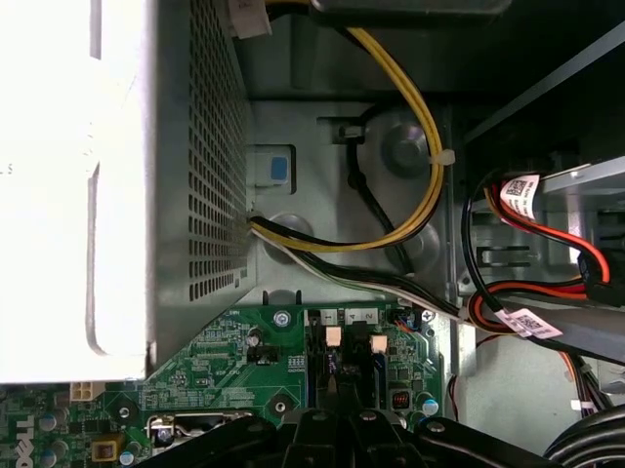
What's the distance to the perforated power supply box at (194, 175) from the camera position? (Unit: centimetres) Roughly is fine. About 8 centimetres
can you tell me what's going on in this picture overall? it's a look inside an open computer case, with a big metal box full of small holes on the left and bundles of cables running across the middle and right. a circuit board sits along the bottom, and a dark gripper reaches in from the bottom edge.
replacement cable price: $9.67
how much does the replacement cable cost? the replacement cable costs $9.67.
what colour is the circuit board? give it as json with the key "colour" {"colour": "green"}
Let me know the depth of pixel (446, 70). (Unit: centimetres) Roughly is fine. About 17 centimetres
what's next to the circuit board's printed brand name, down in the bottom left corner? some small round capacitors are next to the brand name.
